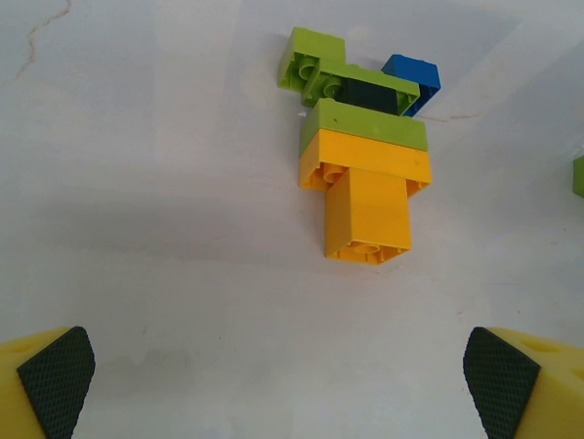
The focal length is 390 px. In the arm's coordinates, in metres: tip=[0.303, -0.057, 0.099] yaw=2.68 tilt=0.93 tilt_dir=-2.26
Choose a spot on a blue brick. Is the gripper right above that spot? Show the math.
Blue brick: at (400, 66)
Where the gripper would land: (223, 365)
Gap right in the picture ≈ 0.092 m
Gap up in the picture ≈ 0.162 m
Picture right, in the arm's axes = (cos(yaw), sin(yaw)) = (cos(2.68), sin(2.68)) = (-0.895, 0.445)
Picture up, in the arm's axes = (-sin(yaw), cos(yaw)) = (-0.445, -0.895)
Move = gap right * picture right + gap up * picture up = 0.092 * (-0.895, 0.445) + 0.162 * (-0.445, -0.895) = (-0.154, -0.104) m
Goal = tip + move = (0.303, -0.057) + (-0.154, -0.104) = (0.149, -0.161) m
Length of the move = sqrt((-0.154)^2 + (-0.104)^2) = 0.186 m
Lined up (within 0.02 m)? 0.186 >= 0.02, so no
